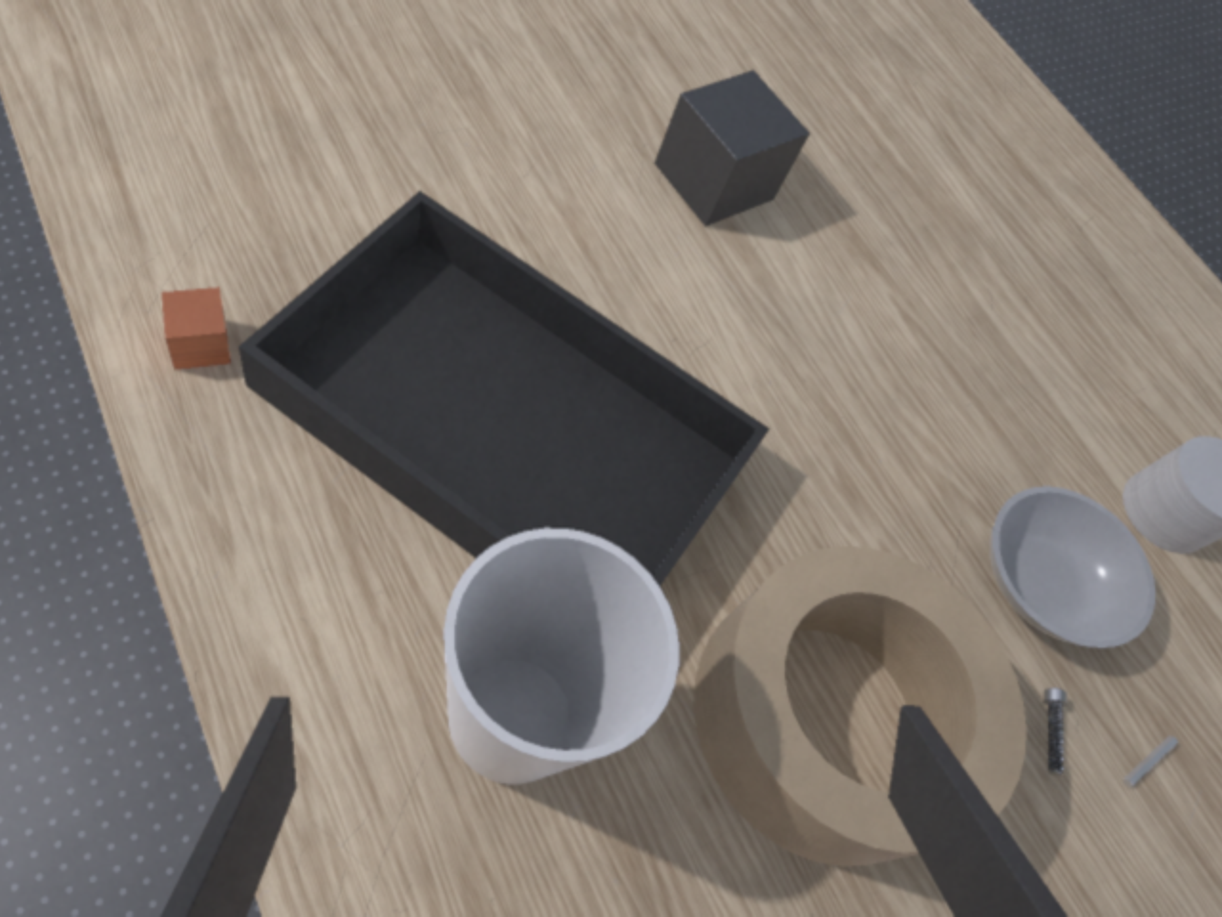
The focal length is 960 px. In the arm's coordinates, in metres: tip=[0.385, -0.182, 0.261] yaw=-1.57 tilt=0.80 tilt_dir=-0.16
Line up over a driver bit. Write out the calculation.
Driver bit: pixel (1150, 761)
Where the gripper would land if lowered straight down: (457, 871)
Gap right in the picture ≈ 0.296 m
Gap up in the picture ≈ 0.054 m
Picture right, in the arm's axes = (cos(yaw), sin(yaw)) = (cos(-1.57), sin(-1.57)) = (0.001, -1.000)
Picture up, in the arm's axes = (-sin(yaw), cos(yaw)) = (1.000, 0.001)
Move = gap right × picture right + gap up × picture up = 0.296 × (0.001, -1.000) + 0.054 × (1.000, 0.001) = (0.054, -0.296) m
New position = tip + move = (0.385, -0.182) + (0.054, -0.296) = (0.439, -0.478) m
Distance to move = √(0.054² + (-0.296)²) = 0.301 m
Lined up to begin with (within 0.02 m)? 0.301 ≥ 0.02, so no
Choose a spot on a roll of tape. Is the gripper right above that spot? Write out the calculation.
Roll of tape: pixel (919, 661)
Where the gripper would land if lowered straight down: (457, 871)
Gap right in the picture ≈ 0.184 m
Gap up in the picture ≈ 0.084 m
Picture right, in the arm's axes = (cos(yaw), sin(yaw)) = (cos(-1.57), sin(-1.57)) = (0.001, -1.000)
Picture up, in the arm's axes = (-sin(yaw), cos(yaw)) = (1.000, 0.001)
Move = gap right × picture right + gap up × picture up = 0.184 × (0.001, -1.000) + 0.084 × (1.000, 0.001) = (0.084, -0.184) m
New position = tip + move = (0.385, -0.182) + (0.084, -0.184) = (0.469, -0.366) m
Distance to move = √(0.084² + (-0.184)²) = 0.202 m
Lined up (within 0.02 m)? 0.202 ≥ 0.02, so no
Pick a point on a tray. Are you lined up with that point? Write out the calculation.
Tray: pixel (497, 396)
Where the gripper would land if lowered straight down: (457, 871)
Gap right in the picture ≈ 0.007 m
Gap up in the picture ≈ 0.204 m
Picture right, in the arm's axes = (cos(yaw), sin(yaw)) = (cos(-1.57), sin(-1.57)) = (0.001, -1.000)
Picture up, in the arm's axes = (-sin(yaw), cos(yaw)) = (1.000, 0.001)
Move = gap right × picture right + gap up × picture up = 0.007 × (0.001, -1.000) + 0.204 × (1.000, 0.001) = (0.204, -0.007) m
New position = tip + move = (0.385, -0.182) + (0.204, -0.007) = (0.589, -0.189) m
Distance to move = √(0.204² + (-0.007)²) = 0.204 m
Lined up (within 0.02 m)? 0.204 ≥ 0.02, so no
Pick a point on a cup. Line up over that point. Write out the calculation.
Cup: pixel (554, 654)
Where the gripper would land if lowered straight down: (457, 871)
Gap right in the picture ≈ 0.032 m
Gap up in the picture ≈ 0.077 m
Picture right, in the arm's axes = (cos(yaw), sin(yaw)) = (cos(-1.57), sin(-1.57)) = (0.001, -1.000)
Picture up, in the arm's axes = (-sin(yaw), cos(yaw)) = (1.000, 0.001)
Move = gap right × picture right + gap up × picture up = 0.032 × (0.001, -1.000) + 0.077 × (1.000, 0.001) = (0.077, -0.032) m
New position = tip + move = (0.385, -0.182) + (0.077, -0.032) = (0.462, -0.214) m
Distance to move = √(0.077² + (-0.032)²) = 0.083 m
Lined up to begin with (within 0.02 m)? 0.083 ≥ 0.02, so no
